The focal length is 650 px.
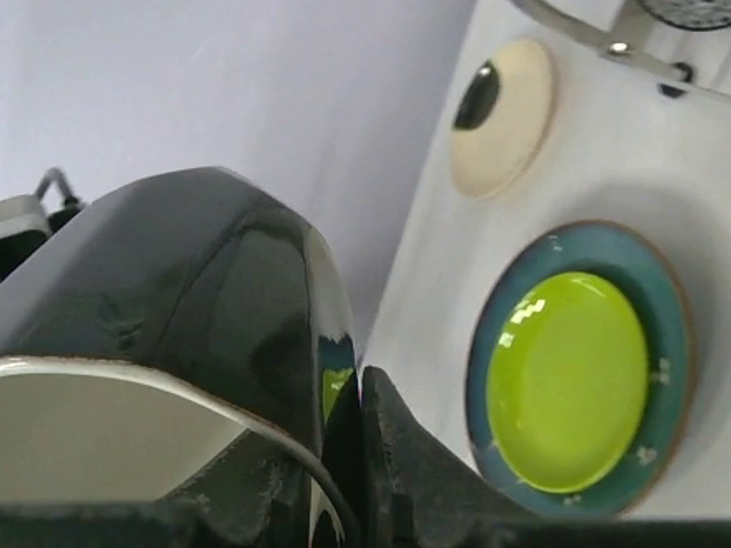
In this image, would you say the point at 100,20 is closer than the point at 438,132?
Yes

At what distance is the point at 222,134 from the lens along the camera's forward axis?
73.5cm

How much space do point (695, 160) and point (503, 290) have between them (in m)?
0.169

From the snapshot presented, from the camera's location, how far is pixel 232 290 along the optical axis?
0.112m

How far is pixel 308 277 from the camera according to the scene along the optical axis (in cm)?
13.5

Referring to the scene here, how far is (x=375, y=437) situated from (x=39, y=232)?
0.213 metres

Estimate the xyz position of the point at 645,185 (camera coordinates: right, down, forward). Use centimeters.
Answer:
(19.3, -6.1, 45.4)

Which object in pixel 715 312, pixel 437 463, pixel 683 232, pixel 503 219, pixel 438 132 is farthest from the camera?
pixel 438 132

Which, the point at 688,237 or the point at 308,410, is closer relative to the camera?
the point at 308,410

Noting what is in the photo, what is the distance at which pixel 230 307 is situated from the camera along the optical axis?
0.108 metres

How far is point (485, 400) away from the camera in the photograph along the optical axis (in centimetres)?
52.0

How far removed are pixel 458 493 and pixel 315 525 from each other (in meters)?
0.031

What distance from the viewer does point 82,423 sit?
132 mm

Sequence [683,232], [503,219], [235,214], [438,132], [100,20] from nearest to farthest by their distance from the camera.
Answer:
[235,214], [683,232], [503,219], [100,20], [438,132]

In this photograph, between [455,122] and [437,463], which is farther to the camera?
[455,122]

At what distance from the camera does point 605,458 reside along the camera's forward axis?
1.321 ft

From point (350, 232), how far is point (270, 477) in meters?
0.739

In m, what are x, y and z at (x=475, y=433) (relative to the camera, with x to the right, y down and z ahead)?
(0.088, 0.128, 0.516)

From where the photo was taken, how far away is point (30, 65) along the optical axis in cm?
65.2

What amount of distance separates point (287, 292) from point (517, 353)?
0.409 metres

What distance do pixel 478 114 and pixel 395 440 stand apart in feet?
1.989

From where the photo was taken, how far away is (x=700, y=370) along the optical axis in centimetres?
38.3

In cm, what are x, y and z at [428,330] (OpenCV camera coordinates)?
(6.5, 5.9, 67.3)
